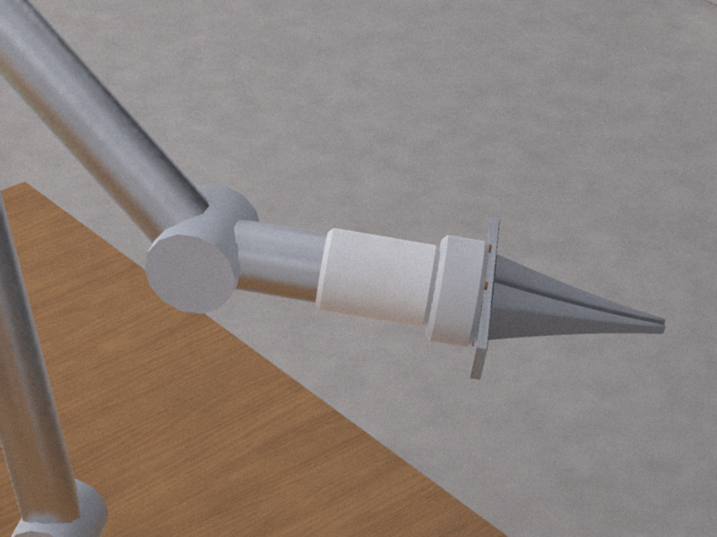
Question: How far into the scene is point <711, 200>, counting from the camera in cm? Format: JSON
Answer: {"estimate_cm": 321}

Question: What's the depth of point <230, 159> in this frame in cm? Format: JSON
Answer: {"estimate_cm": 331}

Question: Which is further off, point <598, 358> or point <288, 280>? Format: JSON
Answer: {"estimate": "point <598, 358>"}

